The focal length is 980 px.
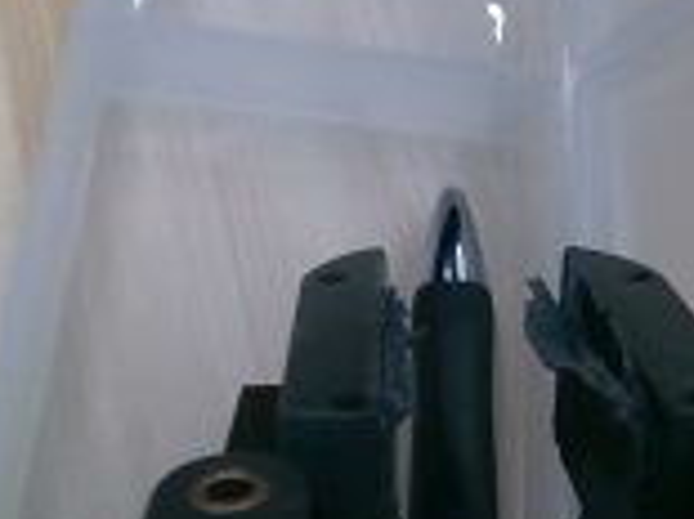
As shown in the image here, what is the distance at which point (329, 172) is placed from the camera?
152mm

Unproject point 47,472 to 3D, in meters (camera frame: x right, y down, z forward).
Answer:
(-0.039, 0.028, 0.130)

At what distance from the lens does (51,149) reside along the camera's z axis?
14.9 centimetres

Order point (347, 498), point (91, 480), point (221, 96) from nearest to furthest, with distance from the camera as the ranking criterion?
point (347, 498), point (91, 480), point (221, 96)

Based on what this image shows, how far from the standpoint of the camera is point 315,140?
154mm

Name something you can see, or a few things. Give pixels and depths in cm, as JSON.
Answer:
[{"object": "pen", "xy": [449, 369], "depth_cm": 10.8}]

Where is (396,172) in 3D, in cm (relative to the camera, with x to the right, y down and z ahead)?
(0.8, -1.4, 15.3)

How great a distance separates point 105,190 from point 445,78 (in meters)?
0.058

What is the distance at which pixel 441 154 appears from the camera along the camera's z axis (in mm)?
155

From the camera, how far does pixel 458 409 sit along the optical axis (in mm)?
105

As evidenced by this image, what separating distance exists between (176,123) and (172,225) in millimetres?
18

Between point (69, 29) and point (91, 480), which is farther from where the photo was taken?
point (69, 29)

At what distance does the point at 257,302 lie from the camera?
143mm

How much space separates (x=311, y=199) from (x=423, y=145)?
21mm

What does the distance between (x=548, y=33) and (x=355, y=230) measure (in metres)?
0.052

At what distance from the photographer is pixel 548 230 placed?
0.152m

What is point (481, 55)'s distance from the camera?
0.537 feet

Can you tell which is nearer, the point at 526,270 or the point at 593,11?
the point at 526,270
